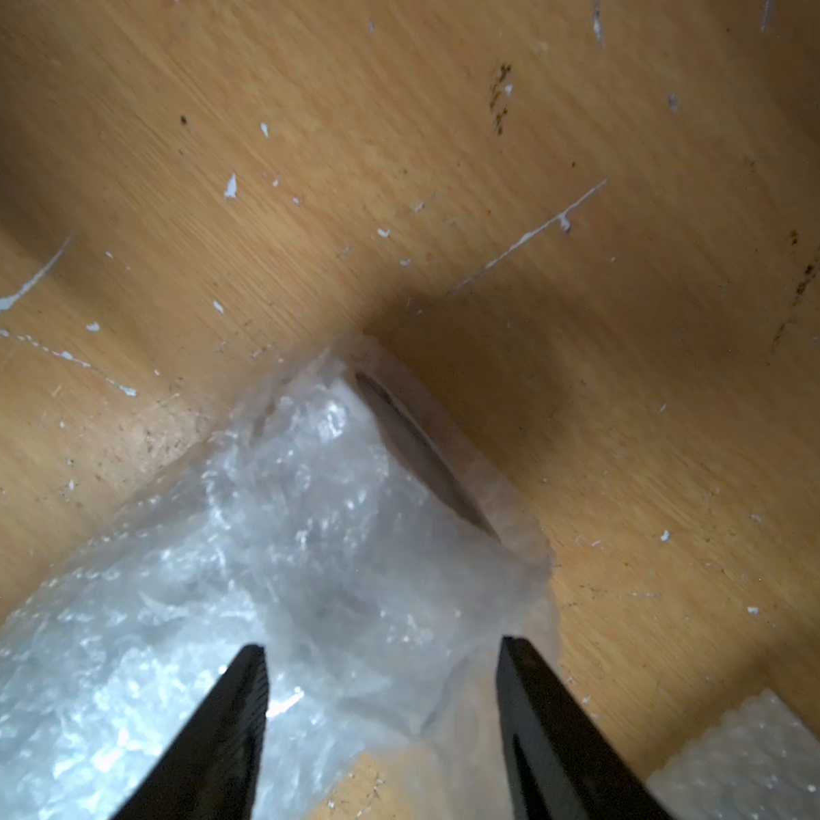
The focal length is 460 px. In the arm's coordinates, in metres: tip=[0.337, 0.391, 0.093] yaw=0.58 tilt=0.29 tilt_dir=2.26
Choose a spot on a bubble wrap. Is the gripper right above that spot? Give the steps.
Bubble wrap: at (759, 770)
Spot straight below the gripper: (380, 506)
Error right in the image ≈ 0.127 m
Error up in the image ≈ -0.071 m
Image right, in the arm's axes = (cos(yaw), sin(yaw)) = (cos(0.58), sin(0.58)) = (0.836, 0.548)
Image up, in the arm's axes = (-sin(yaw), cos(yaw)) = (-0.548, 0.836)
Move = error right · image right + error up · image up = 0.127 · (0.836, 0.548) + (-0.071) · (-0.548, 0.836) = (0.145, 0.010) m
Target = tip + move = (0.337, 0.391) + (0.145, 0.010) = (0.482, 0.401) m
Length of the move = √(0.145² + 0.010²) = 0.145 m
Lined up (within 0.02 m)? 0.145 ≥ 0.02, so no
